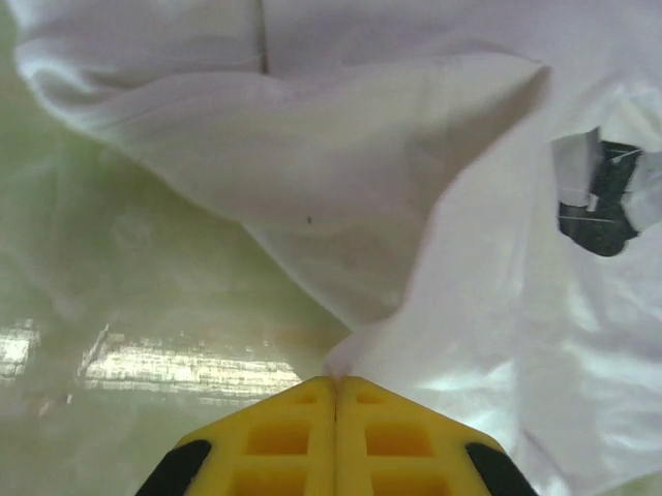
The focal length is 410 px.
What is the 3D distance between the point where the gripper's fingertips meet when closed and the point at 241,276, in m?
0.071

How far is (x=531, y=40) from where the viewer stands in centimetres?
15.9

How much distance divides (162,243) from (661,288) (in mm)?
293

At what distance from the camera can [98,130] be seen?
117 mm

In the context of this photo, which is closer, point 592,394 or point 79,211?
point 79,211

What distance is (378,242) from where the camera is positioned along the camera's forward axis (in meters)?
0.158

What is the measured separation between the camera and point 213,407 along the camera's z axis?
0.522ft

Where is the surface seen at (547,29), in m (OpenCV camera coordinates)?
(0.088, -0.088, 0.163)

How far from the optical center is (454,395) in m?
0.173

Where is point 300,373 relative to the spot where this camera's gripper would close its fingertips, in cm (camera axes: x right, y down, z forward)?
(-1.4, 2.3, 7.6)

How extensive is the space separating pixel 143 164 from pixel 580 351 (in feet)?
0.819

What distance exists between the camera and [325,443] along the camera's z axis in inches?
2.50

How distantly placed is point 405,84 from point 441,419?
108 mm

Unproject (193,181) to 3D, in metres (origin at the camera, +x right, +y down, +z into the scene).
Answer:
(-0.043, -0.021, 0.127)

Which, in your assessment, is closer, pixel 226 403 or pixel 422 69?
pixel 422 69

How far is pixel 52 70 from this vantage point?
0.112 meters

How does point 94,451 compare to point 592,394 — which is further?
point 592,394

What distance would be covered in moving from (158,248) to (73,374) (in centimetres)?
5.2

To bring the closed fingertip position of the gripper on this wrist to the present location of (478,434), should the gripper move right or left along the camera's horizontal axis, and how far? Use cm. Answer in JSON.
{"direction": "right", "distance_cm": 2.3}

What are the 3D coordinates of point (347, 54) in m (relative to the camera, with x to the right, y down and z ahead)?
(0.006, -0.072, 0.150)

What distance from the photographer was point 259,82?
0.405 ft

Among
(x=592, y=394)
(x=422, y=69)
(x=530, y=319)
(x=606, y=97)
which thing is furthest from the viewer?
(x=592, y=394)

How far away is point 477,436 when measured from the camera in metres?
0.066

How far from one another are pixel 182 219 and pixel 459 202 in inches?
3.94

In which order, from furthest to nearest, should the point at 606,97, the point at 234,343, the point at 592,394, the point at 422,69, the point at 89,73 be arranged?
1. the point at 592,394
2. the point at 606,97
3. the point at 234,343
4. the point at 422,69
5. the point at 89,73

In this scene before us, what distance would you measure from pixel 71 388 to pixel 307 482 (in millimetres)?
121

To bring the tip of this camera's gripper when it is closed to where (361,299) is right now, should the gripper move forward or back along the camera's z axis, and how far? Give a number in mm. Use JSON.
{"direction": "forward", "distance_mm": 68}
